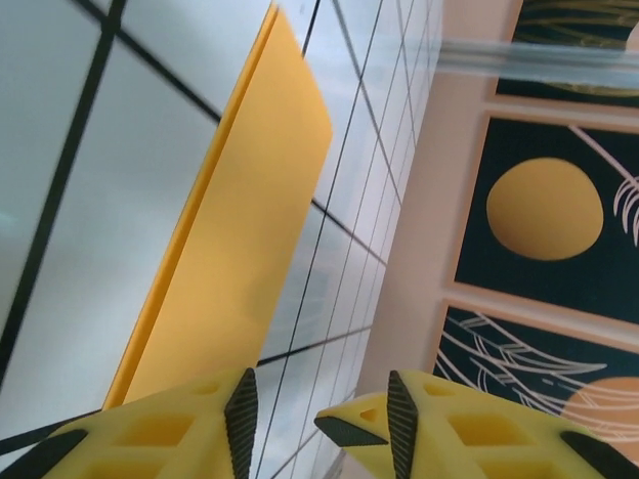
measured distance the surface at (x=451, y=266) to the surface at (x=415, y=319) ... 10.9cm
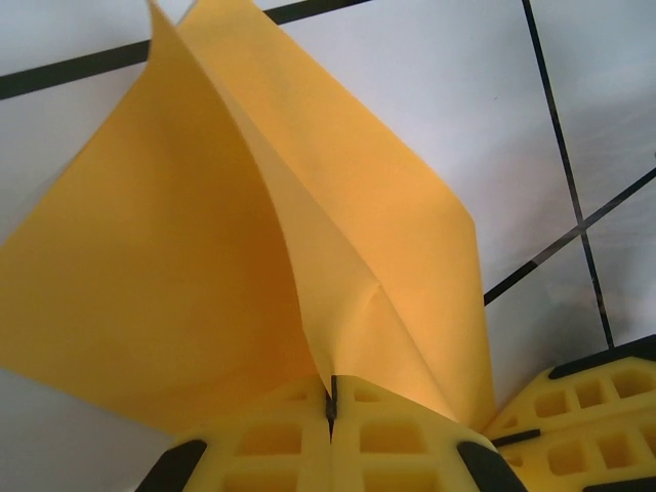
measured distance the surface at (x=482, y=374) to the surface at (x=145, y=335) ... 10.8cm
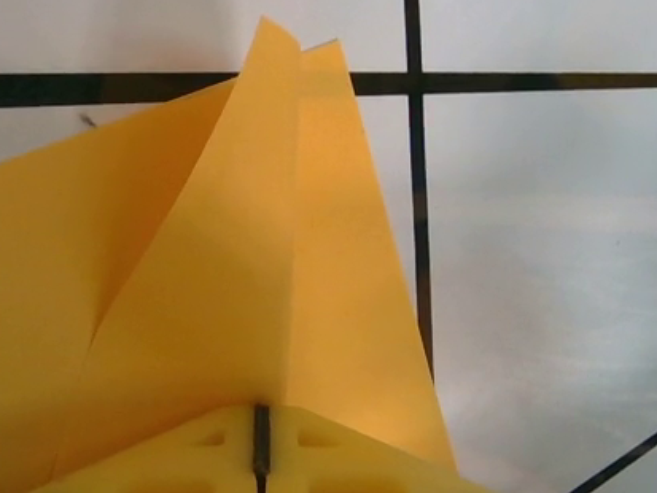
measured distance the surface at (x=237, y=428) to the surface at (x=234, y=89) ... 4.6cm
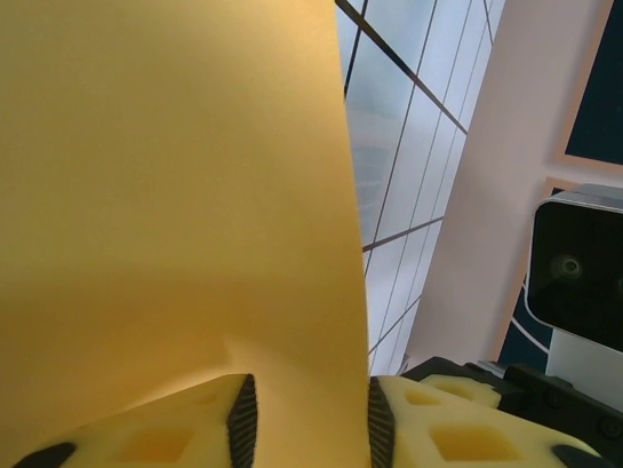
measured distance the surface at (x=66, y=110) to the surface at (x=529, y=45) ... 59.5cm
